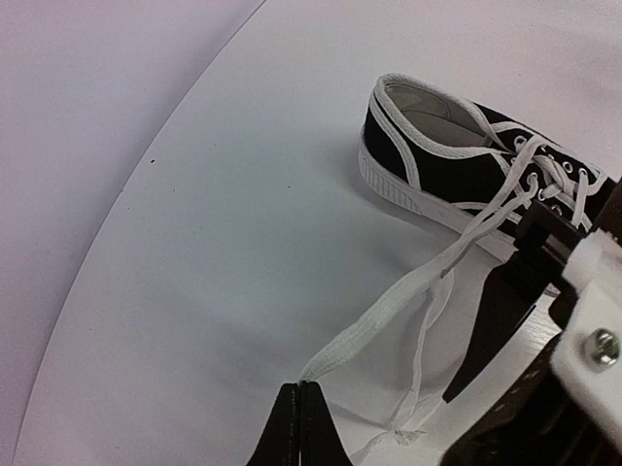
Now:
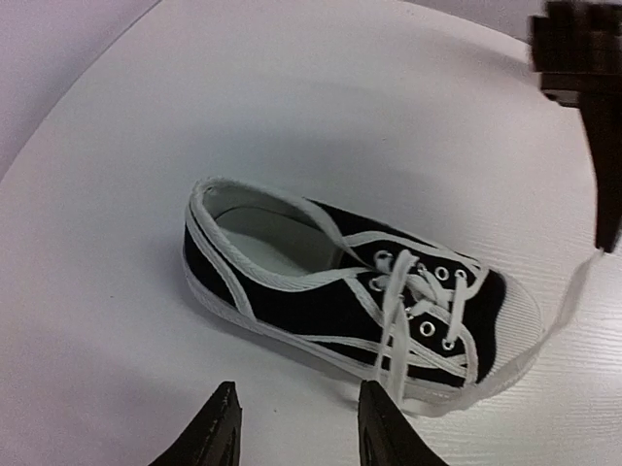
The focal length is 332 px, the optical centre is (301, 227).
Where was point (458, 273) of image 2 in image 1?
[581, 170]
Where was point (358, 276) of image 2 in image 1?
[501, 154]
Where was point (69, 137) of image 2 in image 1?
[241, 71]
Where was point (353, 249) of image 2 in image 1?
[498, 135]
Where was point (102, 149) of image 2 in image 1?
[275, 79]
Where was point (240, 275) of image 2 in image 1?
[412, 145]
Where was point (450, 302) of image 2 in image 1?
[574, 192]
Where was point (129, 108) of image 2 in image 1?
[296, 47]
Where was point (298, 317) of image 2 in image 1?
[455, 184]
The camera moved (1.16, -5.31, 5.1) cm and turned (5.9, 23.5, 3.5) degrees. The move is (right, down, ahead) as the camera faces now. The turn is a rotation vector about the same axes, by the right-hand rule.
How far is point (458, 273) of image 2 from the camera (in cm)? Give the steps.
Same point in image 1: (581, 170)
Lens distortion: too large to triangulate
Estimated depth ~ 17.9 cm
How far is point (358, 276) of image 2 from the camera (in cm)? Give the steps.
Same point in image 1: (501, 154)
Lens distortion: too large to triangulate
Estimated depth ~ 15.9 cm
